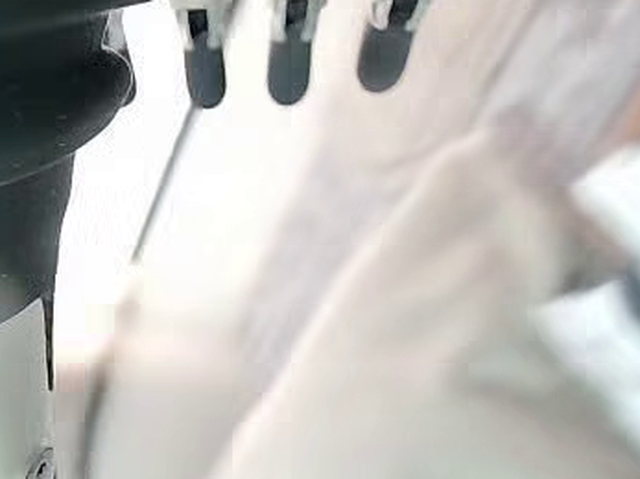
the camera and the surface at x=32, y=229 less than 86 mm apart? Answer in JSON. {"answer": true}
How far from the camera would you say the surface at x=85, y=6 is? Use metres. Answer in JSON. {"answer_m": 0.045}
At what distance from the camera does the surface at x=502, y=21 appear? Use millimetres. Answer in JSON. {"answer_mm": 1083}
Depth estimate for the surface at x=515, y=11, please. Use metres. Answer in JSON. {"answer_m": 1.068}
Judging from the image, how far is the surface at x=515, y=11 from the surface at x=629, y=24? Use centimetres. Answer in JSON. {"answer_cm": 21.4}
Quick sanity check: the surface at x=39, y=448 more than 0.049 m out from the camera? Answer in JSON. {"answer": true}
